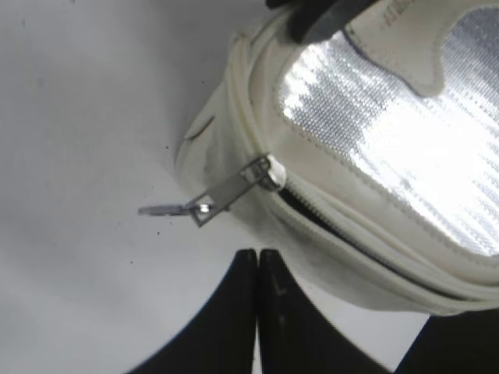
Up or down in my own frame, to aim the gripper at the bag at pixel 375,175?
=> Up
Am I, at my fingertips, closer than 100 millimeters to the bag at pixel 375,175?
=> Yes
